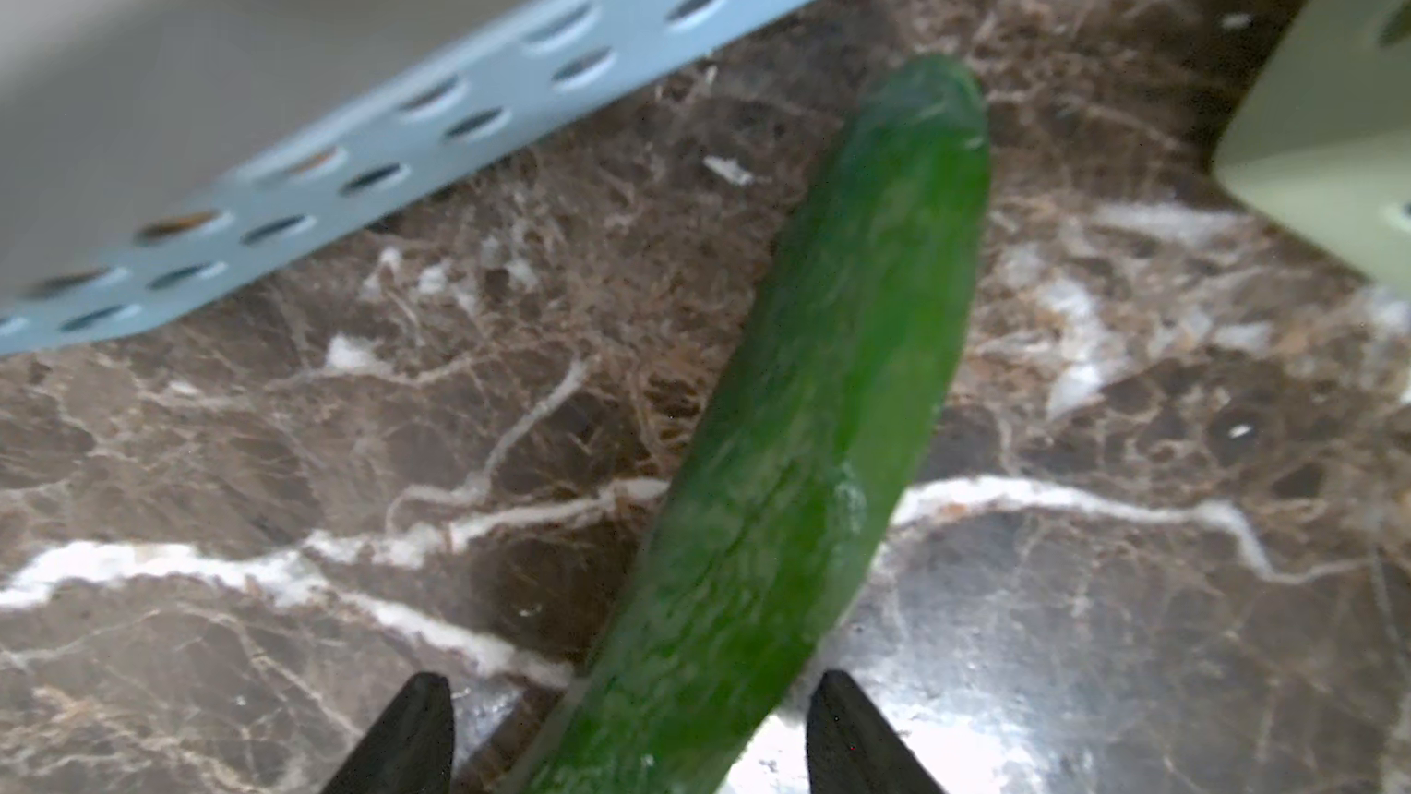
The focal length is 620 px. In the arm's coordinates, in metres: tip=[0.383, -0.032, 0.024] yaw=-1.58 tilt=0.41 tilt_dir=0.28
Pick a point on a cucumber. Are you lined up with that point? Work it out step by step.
Cucumber: at (687, 698)
Where the gripper would land: (623, 716)
Error right in the picture ≈ 0.010 m
Error up in the picture ≈ 0.009 m
Picture right, in the arm's axes = (cos(yaw), sin(yaw)) = (cos(-1.58), sin(-1.58)) = (-0.009, -1.000)
Picture up, in the arm's axes = (-sin(yaw), cos(yaw)) = (1.000, -0.009)
Move = error right × picture right + error up × picture up = 0.010 × (-0.009, -1.000) + 0.009 × (1.000, -0.009) = (0.009, -0.010) m
New position = tip + move = (0.383, -0.032) + (0.009, -0.010) = (0.392, -0.042) m
Length of the move = √(0.009² + (-0.010)²) = 0.013 m
Lined up (within 0.02 m)? 0.013 < 0.02, so yes
